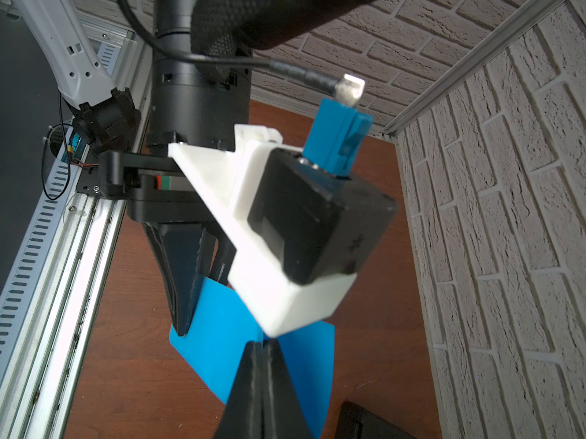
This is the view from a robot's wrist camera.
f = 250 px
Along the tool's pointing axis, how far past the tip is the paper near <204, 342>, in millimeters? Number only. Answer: 41
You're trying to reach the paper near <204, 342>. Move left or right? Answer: left
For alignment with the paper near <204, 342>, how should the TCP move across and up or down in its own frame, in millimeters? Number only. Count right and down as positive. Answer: -38, 47
